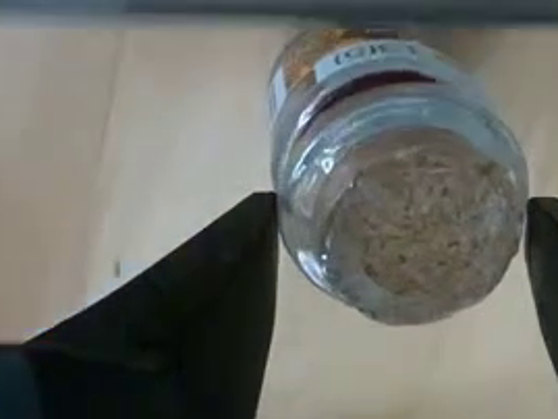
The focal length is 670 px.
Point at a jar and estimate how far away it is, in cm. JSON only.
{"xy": [399, 166], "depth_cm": 8.6}
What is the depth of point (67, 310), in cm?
16.2
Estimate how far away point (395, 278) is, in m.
0.091
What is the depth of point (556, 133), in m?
0.158
